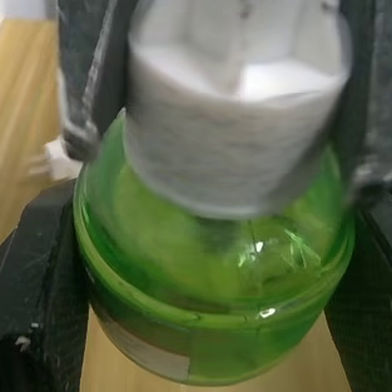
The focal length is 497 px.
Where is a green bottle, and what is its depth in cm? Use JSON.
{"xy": [213, 267], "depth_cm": 6.2}
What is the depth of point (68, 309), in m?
0.066
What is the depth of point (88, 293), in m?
0.074
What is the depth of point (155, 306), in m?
0.063
